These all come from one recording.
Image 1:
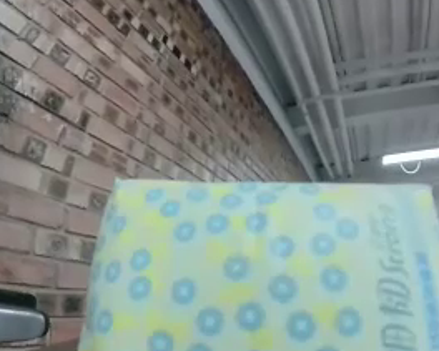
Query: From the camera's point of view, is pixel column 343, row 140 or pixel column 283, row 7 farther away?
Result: Pixel column 343, row 140
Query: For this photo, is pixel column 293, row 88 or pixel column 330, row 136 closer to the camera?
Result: Pixel column 293, row 88
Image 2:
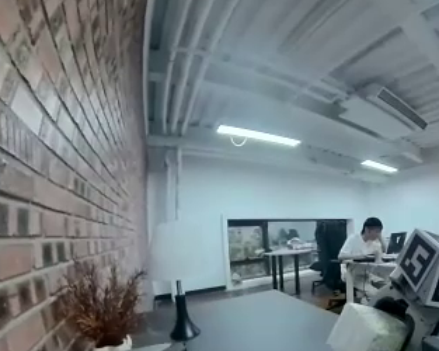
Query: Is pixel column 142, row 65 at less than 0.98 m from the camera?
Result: Nope
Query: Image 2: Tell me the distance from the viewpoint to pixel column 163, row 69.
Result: 2.4 m
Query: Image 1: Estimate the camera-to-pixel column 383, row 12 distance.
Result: 1.5 m
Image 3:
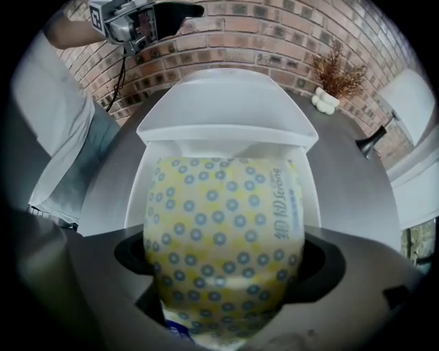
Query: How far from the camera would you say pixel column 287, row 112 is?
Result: 0.1 m
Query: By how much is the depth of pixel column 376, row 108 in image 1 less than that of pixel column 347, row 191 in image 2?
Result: 2.3 m
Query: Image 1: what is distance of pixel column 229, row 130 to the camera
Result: 1.3 m
